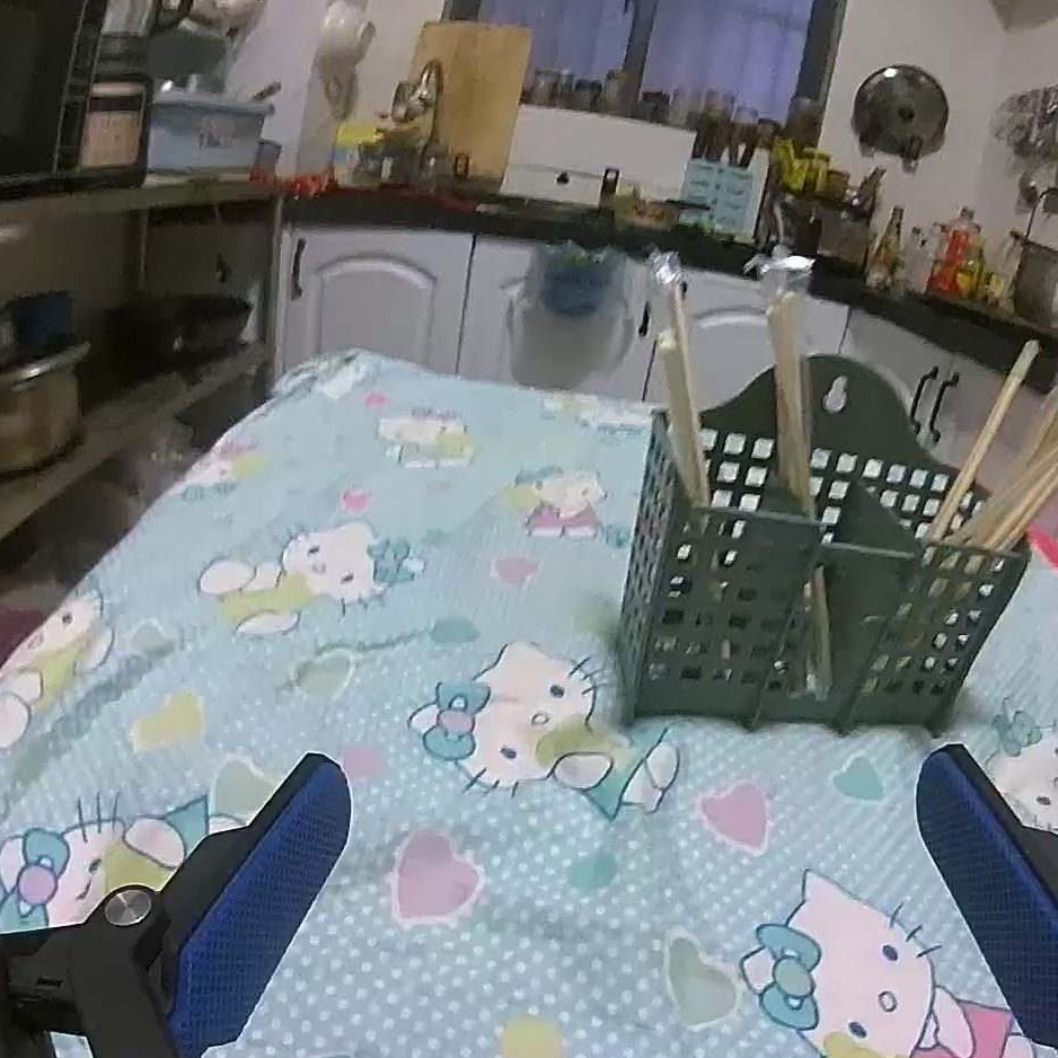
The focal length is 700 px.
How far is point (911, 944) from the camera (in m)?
0.213
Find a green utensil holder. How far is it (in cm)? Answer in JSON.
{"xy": [715, 627], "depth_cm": 28.6}
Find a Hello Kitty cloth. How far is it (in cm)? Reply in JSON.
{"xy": [646, 1024], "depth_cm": 17.7}
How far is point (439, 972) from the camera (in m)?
0.180
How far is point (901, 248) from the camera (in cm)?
169.5
